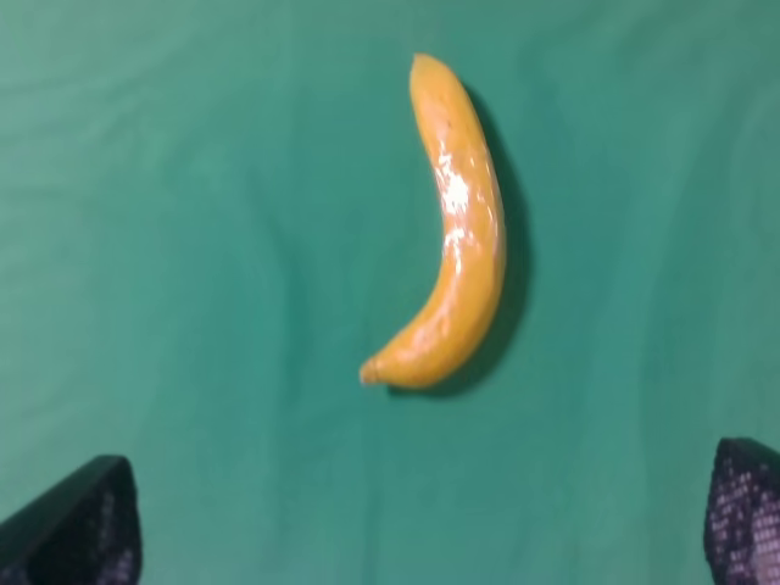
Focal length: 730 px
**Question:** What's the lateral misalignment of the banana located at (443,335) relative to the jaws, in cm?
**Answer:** Right: 2.4 centimeters

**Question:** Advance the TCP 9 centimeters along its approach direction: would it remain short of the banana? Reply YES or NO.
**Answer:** YES

